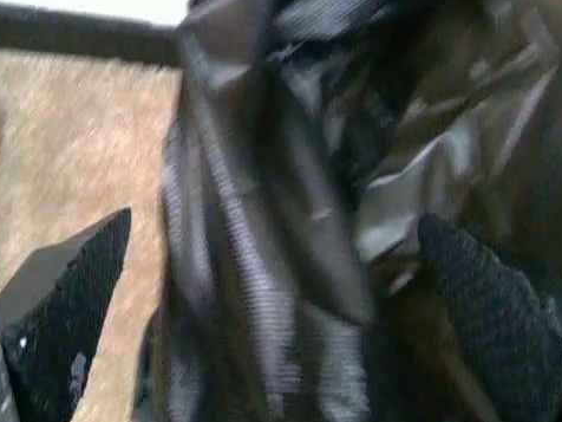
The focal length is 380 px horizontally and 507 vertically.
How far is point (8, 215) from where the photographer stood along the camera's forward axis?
14.25 inches

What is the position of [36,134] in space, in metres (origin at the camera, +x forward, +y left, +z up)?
(0.390, 0.264, 0.062)

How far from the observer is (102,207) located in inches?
15.09

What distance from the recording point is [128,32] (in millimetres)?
411

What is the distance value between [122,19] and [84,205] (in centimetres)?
15.4

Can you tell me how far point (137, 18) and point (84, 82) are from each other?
82 millimetres

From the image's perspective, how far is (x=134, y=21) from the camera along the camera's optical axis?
40.3 cm

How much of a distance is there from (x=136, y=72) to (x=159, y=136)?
6.5 centimetres

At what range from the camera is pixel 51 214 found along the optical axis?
0.371m

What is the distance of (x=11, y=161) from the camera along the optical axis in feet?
1.239

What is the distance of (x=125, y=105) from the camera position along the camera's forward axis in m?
0.415

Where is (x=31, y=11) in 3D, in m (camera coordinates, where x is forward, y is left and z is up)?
(0.382, 0.262, 0.158)

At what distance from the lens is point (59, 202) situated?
376 millimetres

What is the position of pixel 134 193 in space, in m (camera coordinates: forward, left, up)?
(0.395, 0.156, 0.014)

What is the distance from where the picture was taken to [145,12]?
1.305 ft
